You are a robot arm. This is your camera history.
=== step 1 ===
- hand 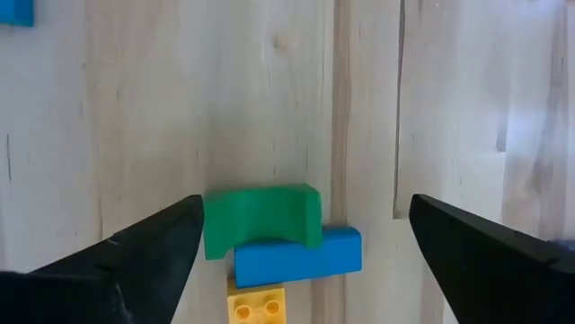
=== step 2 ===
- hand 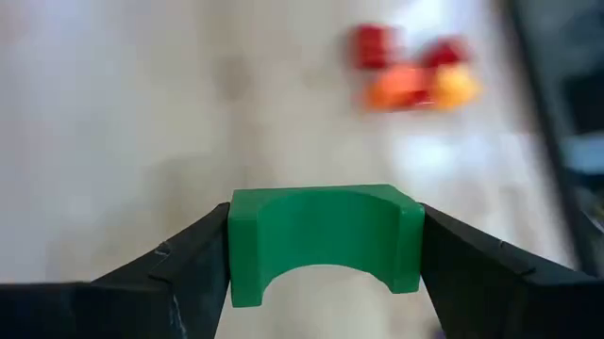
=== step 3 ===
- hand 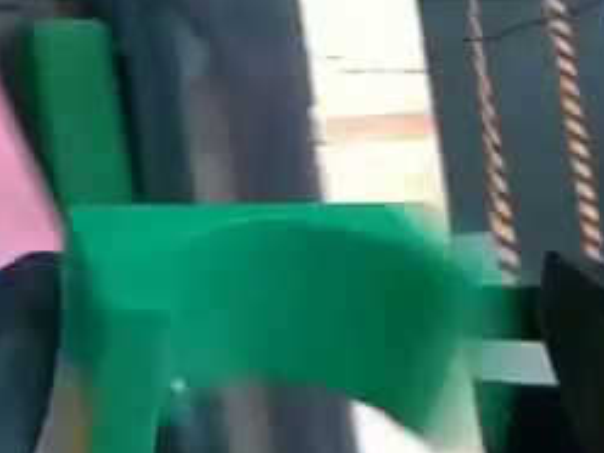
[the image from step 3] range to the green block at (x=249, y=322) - 4.3in
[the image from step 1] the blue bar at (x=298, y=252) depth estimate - 6.5in
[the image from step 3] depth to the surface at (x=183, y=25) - 9.5in
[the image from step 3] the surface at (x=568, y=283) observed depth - 4.2in
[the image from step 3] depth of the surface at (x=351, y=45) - 13.3in
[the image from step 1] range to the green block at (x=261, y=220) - 6.5in
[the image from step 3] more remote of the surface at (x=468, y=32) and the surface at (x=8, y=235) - The surface at (x=468, y=32)
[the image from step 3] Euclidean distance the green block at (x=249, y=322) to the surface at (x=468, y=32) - 82.2in
